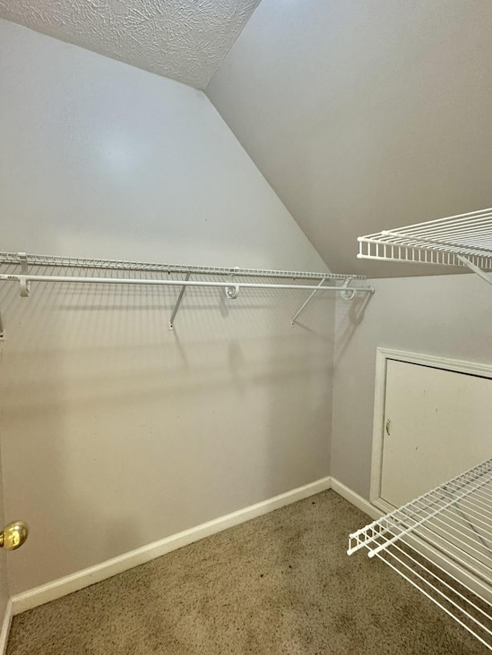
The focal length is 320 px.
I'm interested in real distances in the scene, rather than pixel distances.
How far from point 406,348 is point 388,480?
819 mm

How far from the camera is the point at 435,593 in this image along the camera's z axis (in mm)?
1648

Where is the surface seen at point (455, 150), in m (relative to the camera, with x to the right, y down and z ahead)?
(0.73, -0.61, 1.12)

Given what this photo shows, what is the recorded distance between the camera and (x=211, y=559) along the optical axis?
1.72m

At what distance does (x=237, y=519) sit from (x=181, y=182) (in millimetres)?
1953

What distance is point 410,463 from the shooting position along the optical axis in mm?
1864

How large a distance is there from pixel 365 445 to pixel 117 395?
1.55m

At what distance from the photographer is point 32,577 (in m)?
1.43

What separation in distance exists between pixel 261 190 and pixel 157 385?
4.03 ft

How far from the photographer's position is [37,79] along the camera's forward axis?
1238 mm

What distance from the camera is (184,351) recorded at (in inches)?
66.5

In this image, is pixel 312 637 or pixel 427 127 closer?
pixel 427 127

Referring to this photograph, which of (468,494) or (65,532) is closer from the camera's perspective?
(468,494)

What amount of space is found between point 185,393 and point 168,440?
0.26 m

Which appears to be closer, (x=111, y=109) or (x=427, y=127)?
(x=427, y=127)

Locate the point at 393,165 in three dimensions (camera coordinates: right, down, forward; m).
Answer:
(0.59, -0.65, 1.29)

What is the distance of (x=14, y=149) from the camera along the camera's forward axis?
1224 millimetres

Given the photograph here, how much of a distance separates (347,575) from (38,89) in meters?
2.61

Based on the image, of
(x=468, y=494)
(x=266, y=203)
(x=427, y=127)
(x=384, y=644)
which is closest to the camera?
(x=468, y=494)

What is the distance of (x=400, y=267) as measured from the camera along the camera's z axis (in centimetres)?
177

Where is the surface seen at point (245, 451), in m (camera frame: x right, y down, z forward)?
(-0.01, 0.75, 1.96)

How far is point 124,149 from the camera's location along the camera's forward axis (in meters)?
1.43

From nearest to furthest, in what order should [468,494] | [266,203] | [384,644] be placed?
[468,494], [384,644], [266,203]
